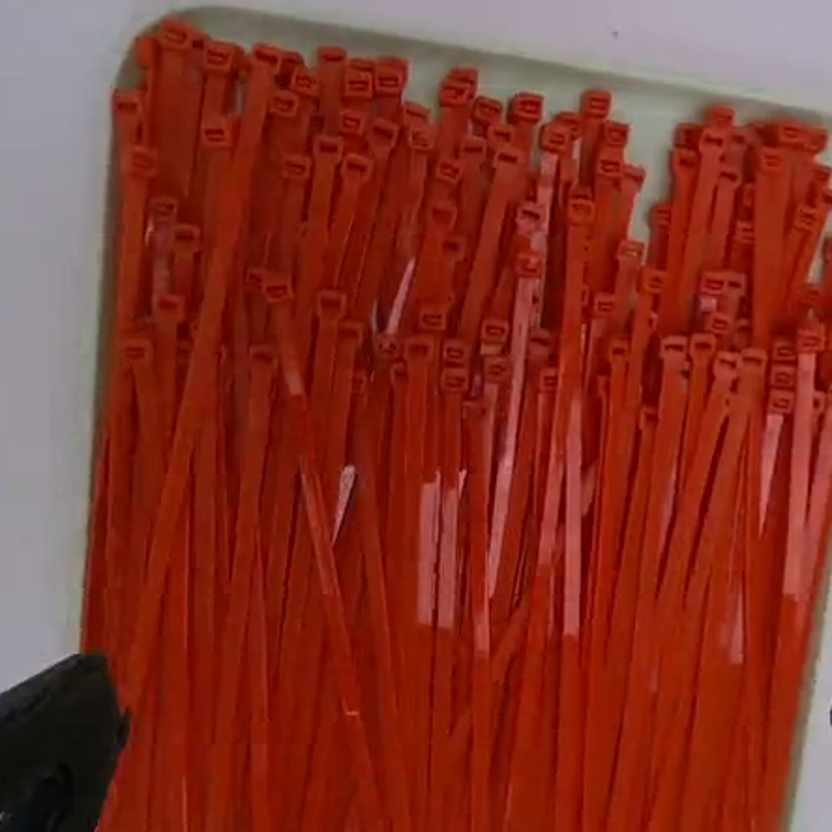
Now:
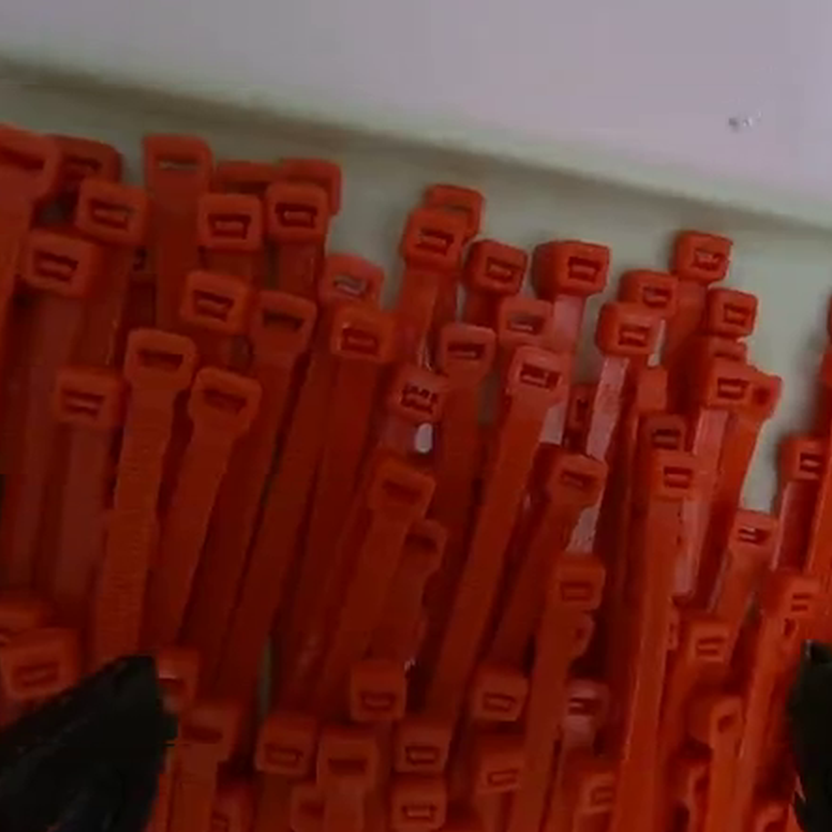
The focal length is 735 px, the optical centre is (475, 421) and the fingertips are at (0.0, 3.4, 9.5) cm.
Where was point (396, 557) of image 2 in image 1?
[439, 252]
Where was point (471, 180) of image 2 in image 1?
[473, 64]
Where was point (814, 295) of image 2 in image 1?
[665, 124]
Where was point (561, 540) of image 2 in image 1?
[524, 246]
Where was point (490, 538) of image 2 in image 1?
[486, 244]
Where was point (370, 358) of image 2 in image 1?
[425, 149]
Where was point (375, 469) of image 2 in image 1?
[428, 205]
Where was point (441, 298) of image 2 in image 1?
[459, 124]
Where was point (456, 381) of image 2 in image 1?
[467, 164]
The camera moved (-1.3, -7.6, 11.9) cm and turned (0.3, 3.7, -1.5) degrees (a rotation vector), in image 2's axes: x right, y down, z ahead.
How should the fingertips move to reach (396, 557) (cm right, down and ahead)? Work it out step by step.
Match in image 1: (439, 252)
Lens distortion: small
Without the rotation = (439, 252) rotated by (-0.3, -3.7, 1.5) degrees = (396, 254)
Shift in y = 254 − 557 = -303 px
Pixels from centre = 254 − 421 = -167 px
Depth = (focal length × move down − pixels from centre × move ahead) ÷ shift = (735 × (-7.6) − (-167) × 11.9) ÷ (-303) = (-5586 − (-1987.3)) ÷ (-303) = -3598.7 ÷ (-303) = 11.9 cm
Right of the camera = (x − centre x) × depth ÷ focal length = (396 − 475) × 11.9 ÷ 735 = -1.3 cm
Down from the camera = (y − centre y) × depth ÷ focal length = (557 − 421) × 11.9 ÷ 735 = 2.2 cm
Offset = (right, down, depth) − fingertips = (-1.3, 2.2, 11.9) − (0.0, 3.4, 9.5) = (-1.3, -1.2, 2.4) cm
Would the fingertips close on that exact spot? no
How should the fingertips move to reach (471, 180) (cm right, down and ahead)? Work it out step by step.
Match in image 1: (473, 64)
Lens distortion: small
Without the rotation = (473, 64) rotated by (-0.3, -3.7, 1.5) degrees = (435, 68)
Shift in y = 68 − 180 = -112 px
Pixels from centre = 68 − 421 = -353 px
Depth = (focal length × move down − pixels from centre × move ahead) ÷ shift = (735 × (-7.6) − (-353) × 11.9) ÷ (-112) = (-5586 − (-4200.7)) ÷ (-112) = -1385.3 ÷ (-112) = 12.4 cm
Right of the camera = (x − centre x) × depth ÷ focal length = (471 − 475) × 12.4 ÷ 735 = -0.1 cm
Down from the camera = (y − centre y) × depth ÷ focal length = (180 − 421) × 12.4 ÷ 735 = -4.1 cm
Offset = (right, down, depth) − fingertips = (-0.1, -4.1, 12.4) − (0.0, 3.4, 9.5) = (-0.1, -7.5, 2.9) cm
Would the fingertips close on that exact spot? no
